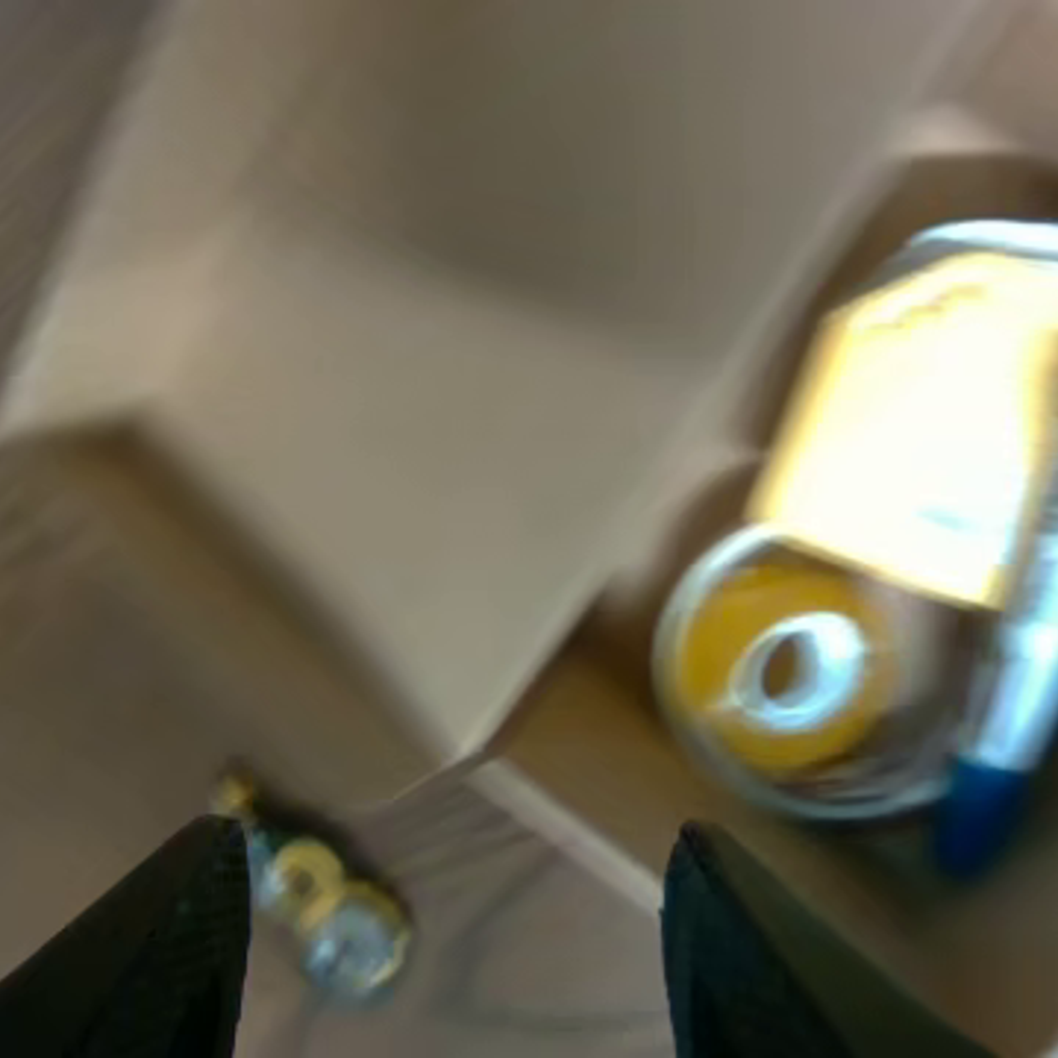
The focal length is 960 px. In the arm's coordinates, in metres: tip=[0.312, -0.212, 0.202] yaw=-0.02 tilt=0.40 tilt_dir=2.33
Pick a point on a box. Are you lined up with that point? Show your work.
Box: at (477, 230)
Going straight down, the gripper lands at: (639, 525)
Gap right in the image ≈ -0.053 m
Gap up in the image ≈ 0.089 m
Image right, in the arm's axes = (cos(yaw), sin(yaw)) = (cos(-0.02), sin(-0.02)) = (1.000, -0.020)
Image up, in the arm's axes = (-sin(yaw), cos(yaw)) = (0.020, 1.000)
Move = gap right × image right + gap up × image up = -0.053 × (1.000, -0.020) + 0.089 × (0.020, 1.000) = (-0.051, 0.090) m
Target = tip + move = (0.312, -0.212) + (-0.051, 0.090) = (0.261, -0.122) m
Distance to move = √((-0.051)² + 0.090²) = 0.103 m
Lined up (within 0.02 m)? 0.103 ≥ 0.02, so no
